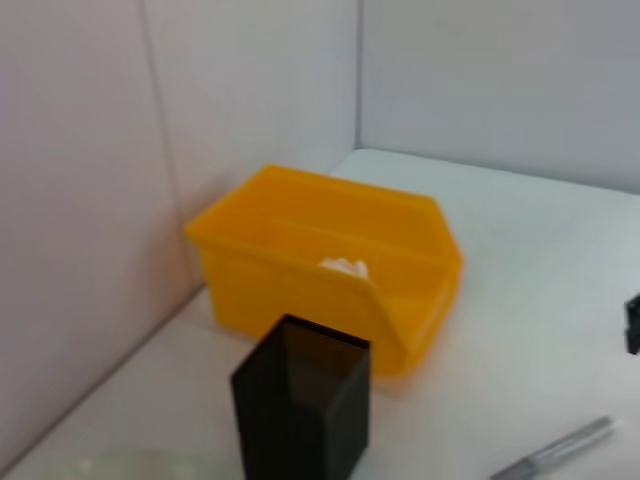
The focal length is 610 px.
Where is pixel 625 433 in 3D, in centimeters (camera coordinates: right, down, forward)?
(24.1, 14.8, 47.6)

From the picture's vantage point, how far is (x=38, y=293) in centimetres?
47.1

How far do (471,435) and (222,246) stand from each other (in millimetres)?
252

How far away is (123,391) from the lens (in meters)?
0.538

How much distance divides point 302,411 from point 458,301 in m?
0.284

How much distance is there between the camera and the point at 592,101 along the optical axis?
755mm

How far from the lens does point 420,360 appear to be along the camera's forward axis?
51.0 cm

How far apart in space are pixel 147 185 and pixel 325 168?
35.6 centimetres

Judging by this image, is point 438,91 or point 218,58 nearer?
point 218,58

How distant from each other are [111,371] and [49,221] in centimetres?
17.0

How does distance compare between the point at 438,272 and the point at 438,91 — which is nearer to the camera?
the point at 438,272

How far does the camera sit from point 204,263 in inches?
21.82

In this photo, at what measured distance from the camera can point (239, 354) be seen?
568 mm

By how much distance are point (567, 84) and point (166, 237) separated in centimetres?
52.1

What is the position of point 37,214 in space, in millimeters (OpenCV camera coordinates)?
(-202, -20, 451)

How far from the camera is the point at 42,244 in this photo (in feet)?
1.518

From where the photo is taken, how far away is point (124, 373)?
55.6cm

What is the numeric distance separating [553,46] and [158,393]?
599mm

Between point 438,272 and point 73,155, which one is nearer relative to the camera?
point 73,155

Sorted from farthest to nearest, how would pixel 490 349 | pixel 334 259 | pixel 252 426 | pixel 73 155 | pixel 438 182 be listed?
pixel 438 182
pixel 334 259
pixel 490 349
pixel 73 155
pixel 252 426

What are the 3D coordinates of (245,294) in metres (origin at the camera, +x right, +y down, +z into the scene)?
(-0.061, 0.047, 0.548)

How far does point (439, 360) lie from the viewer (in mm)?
549

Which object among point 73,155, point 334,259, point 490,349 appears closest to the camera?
point 73,155
